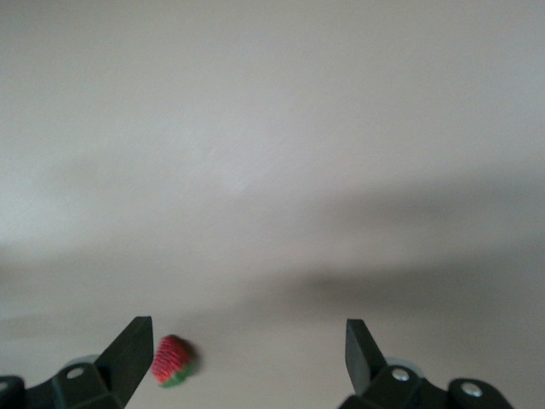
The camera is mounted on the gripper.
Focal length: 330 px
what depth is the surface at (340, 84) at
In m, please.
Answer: roughly 0.236 meters
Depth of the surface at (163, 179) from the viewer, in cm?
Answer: roughly 27.0 centimeters
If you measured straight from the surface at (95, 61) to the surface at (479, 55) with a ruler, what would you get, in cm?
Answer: roughly 29.0 centimeters
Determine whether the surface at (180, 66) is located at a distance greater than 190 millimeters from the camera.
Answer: yes
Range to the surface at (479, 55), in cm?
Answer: roughly 21.8 centimeters
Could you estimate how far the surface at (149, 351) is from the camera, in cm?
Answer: roughly 14.6 centimeters
